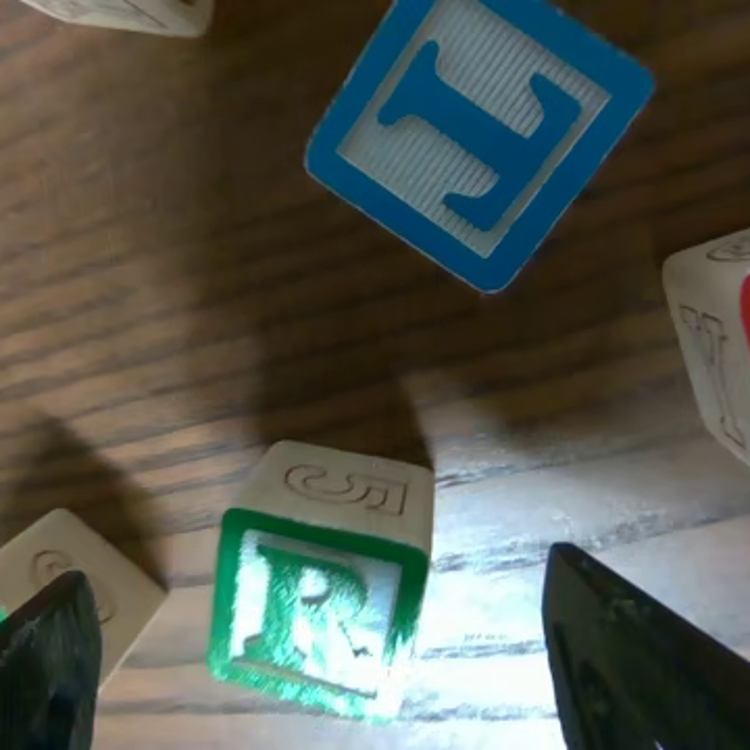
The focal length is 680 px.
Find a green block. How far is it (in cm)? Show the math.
Location: (317, 586)
Endpoints: (216, 595), (413, 637)
Apparent size = √((413 − 216)² + (637 − 595)²) = 201 px
Real size ≈ 2.9 cm
Distance from the camera = focal length × real size / apparent size = 680 × 2.9 / 201 = 9.8 cm
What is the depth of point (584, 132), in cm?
7.5
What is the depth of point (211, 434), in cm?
12.8
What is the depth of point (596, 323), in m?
0.109
